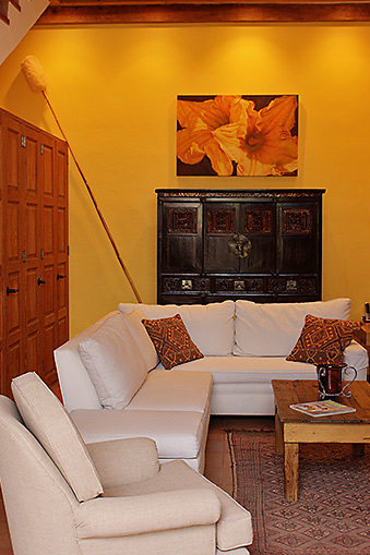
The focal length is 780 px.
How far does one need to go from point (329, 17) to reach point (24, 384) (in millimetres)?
6222

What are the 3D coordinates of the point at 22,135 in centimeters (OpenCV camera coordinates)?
(-135, -118, 643)

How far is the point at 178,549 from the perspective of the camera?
9.52 feet

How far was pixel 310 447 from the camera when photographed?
5291 mm

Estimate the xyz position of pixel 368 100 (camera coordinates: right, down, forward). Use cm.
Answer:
(191, -184, 798)

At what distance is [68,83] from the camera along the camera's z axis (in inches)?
321

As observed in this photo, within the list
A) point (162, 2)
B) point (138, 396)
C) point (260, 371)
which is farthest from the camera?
point (162, 2)

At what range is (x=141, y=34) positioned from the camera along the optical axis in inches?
319

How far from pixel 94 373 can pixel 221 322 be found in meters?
1.96

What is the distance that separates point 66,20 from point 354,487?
5611 mm

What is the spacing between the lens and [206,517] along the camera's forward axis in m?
2.87

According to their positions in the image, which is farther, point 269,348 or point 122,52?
point 122,52

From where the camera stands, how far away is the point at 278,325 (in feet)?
20.6

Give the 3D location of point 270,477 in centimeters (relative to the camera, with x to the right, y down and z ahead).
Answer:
(50, 117, 472)

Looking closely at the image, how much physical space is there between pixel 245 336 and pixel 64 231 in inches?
104

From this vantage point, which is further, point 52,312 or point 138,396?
point 52,312

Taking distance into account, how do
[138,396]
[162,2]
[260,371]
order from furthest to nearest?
1. [162,2]
2. [260,371]
3. [138,396]

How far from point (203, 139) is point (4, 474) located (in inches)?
221

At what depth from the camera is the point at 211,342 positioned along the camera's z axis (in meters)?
6.25

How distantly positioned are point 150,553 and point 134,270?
5569 mm

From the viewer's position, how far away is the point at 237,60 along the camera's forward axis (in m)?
8.01

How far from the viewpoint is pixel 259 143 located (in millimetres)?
7994
